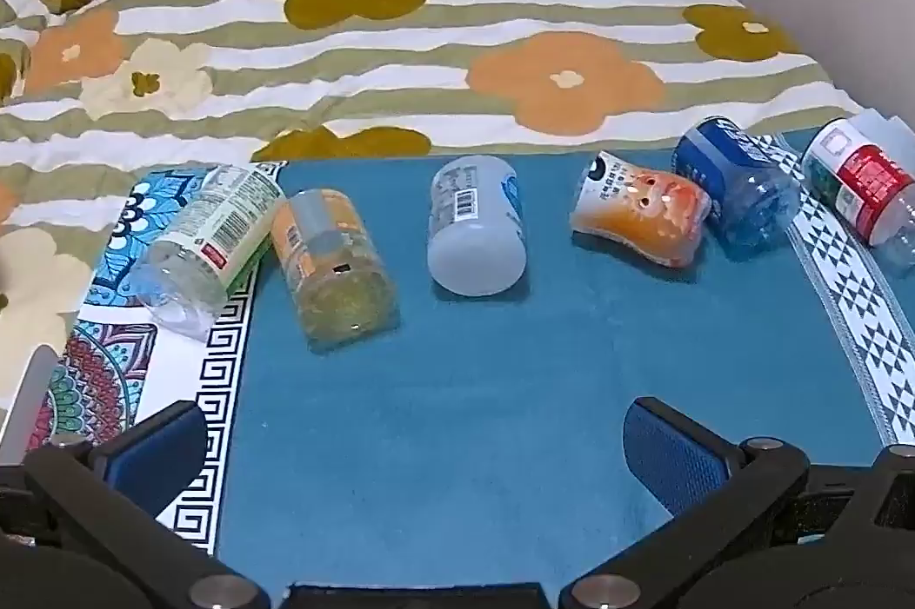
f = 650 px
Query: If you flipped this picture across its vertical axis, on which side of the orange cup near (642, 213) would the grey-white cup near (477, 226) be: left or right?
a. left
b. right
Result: b.
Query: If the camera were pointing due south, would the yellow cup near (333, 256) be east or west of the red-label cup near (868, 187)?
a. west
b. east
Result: b.
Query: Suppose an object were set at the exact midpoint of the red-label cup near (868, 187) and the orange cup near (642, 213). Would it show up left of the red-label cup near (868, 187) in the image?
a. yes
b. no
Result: a.
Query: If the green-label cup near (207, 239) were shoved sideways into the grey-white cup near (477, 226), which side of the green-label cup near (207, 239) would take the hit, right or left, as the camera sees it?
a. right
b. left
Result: a.
